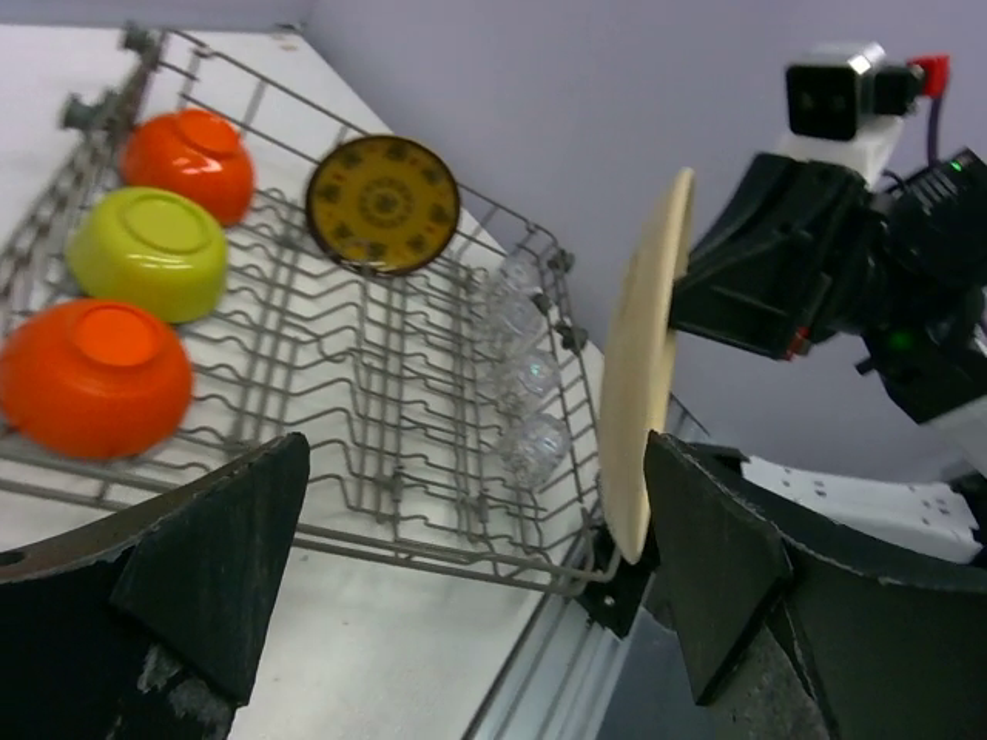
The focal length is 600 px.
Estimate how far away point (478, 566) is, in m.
0.51
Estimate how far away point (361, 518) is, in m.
0.47
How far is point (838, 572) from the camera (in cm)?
6.7
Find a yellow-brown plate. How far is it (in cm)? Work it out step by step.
Location: (381, 199)
Opposite edges: (308, 185), (456, 222)
Size in the image = √((456 - 308)² + (222 - 185)²) = 153 px
Real size ≈ 14.5 cm
Depth = focal length × real size / size in the image = 600 × 14.5 / 153 = 56.9 cm
